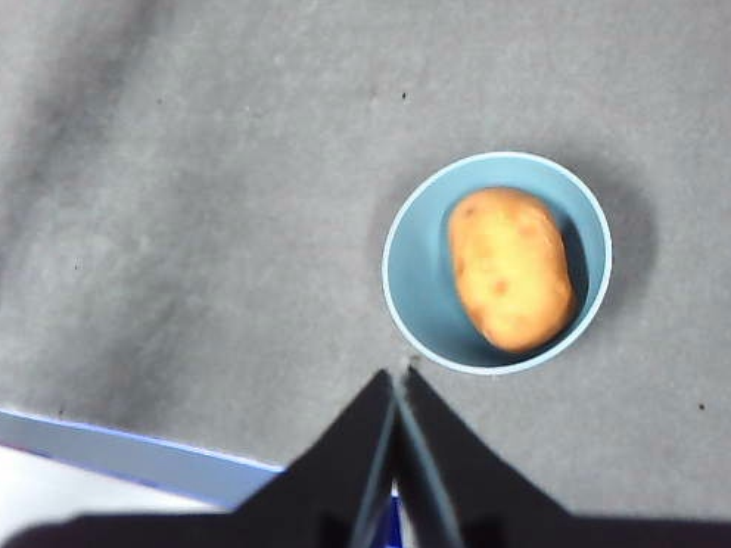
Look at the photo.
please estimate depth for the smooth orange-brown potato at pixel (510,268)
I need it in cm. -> 33.3 centimeters
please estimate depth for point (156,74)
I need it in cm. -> 56.3 centimeters
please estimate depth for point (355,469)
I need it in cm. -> 9.0 centimeters
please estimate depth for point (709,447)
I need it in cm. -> 32.7 centimeters
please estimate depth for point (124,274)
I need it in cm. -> 51.2 centimeters
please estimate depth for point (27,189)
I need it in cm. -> 58.3 centimeters
